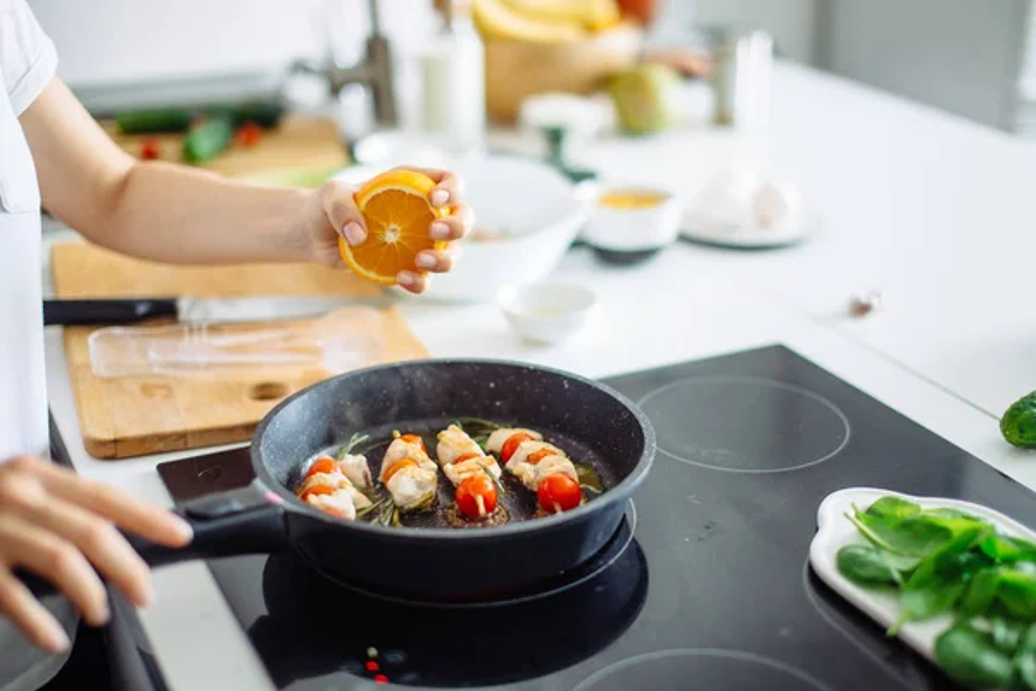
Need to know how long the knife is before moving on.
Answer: 0.30 meters.
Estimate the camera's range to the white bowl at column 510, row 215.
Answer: 1.77 meters.
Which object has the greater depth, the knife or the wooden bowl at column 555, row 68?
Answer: The wooden bowl.
